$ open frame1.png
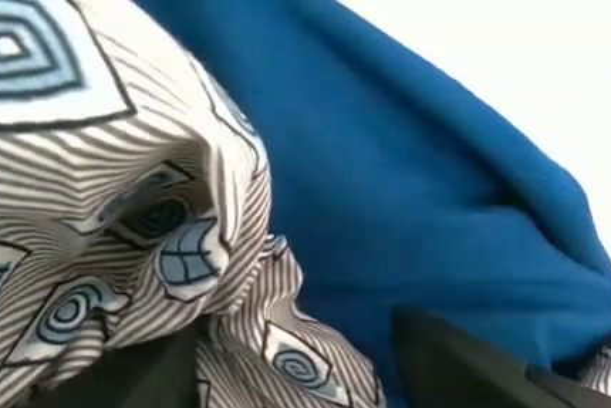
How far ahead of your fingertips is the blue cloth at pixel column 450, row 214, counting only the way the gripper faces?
1.5 centimetres
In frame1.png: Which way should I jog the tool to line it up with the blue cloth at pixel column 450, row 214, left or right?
Right
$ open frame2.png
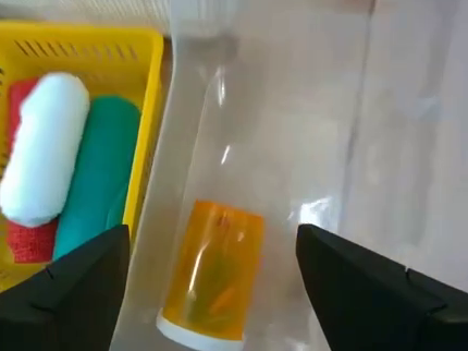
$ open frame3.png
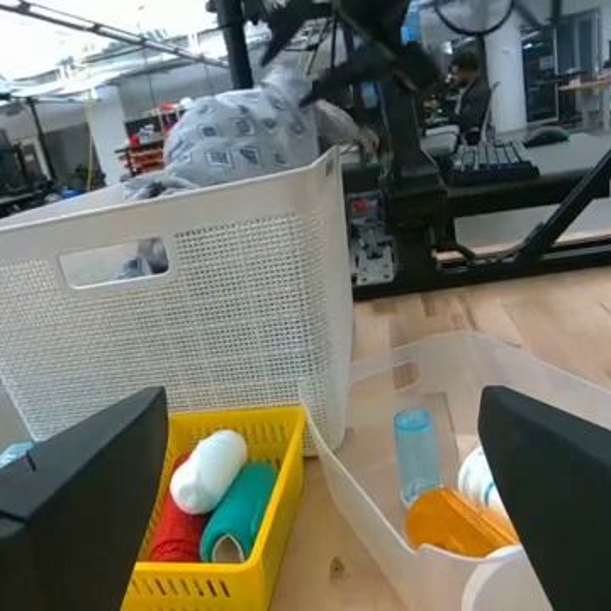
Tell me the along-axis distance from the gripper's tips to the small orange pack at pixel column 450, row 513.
12.9 centimetres
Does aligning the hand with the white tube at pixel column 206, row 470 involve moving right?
No
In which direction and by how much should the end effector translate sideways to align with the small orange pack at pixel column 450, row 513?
Right: 7.8 centimetres
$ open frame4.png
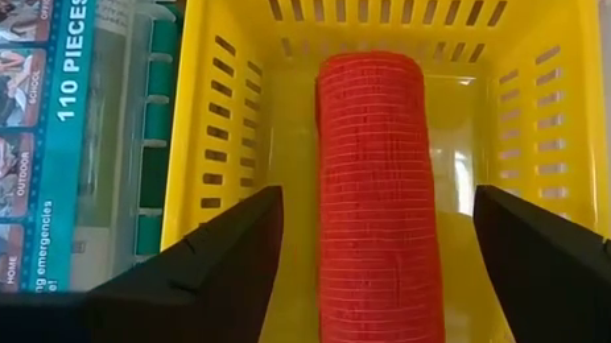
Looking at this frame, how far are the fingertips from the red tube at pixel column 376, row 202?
1.6 centimetres
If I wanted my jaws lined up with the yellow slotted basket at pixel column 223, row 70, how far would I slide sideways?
Left: 4.8 centimetres
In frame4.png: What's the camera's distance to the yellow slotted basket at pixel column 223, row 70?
13.4 centimetres
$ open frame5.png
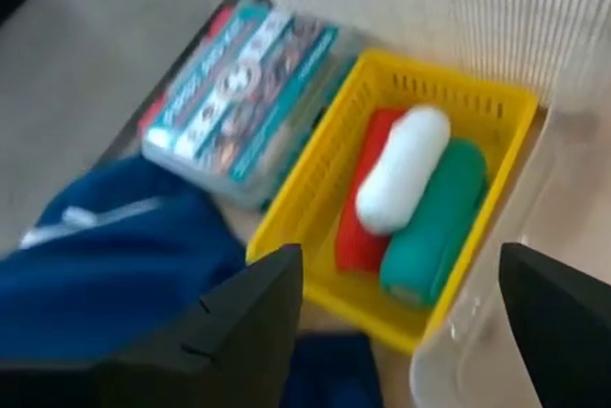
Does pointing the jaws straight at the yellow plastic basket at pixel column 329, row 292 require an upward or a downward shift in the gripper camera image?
Down
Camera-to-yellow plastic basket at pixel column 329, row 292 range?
25.6 centimetres
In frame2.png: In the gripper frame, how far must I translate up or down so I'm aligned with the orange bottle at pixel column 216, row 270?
Down: 4.6 centimetres
